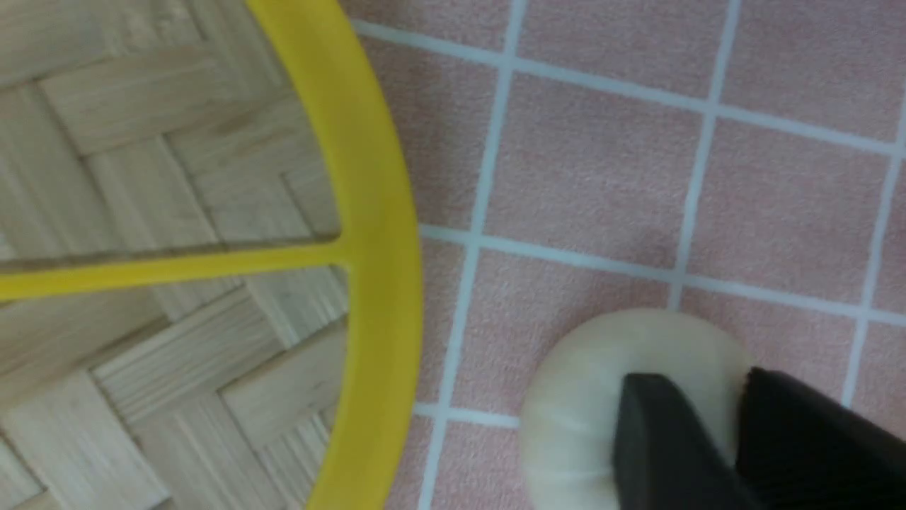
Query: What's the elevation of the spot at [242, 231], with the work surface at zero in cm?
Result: Approx. 1.8 centimeters.
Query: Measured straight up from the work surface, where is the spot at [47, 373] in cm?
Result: Approx. 2.6 centimeters.
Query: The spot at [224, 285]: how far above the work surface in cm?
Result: Approx. 2.1 centimeters.
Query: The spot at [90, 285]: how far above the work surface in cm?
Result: Approx. 2.3 centimeters.
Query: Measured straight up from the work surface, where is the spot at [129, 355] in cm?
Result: Approx. 2.5 centimeters.
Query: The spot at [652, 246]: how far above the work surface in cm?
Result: Approx. 0.0 centimeters.
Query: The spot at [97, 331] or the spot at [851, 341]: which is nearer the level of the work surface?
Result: The spot at [851, 341].
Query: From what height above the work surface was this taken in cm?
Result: Approx. 13.6 centimeters.
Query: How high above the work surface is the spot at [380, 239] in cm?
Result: Approx. 1.7 centimeters.
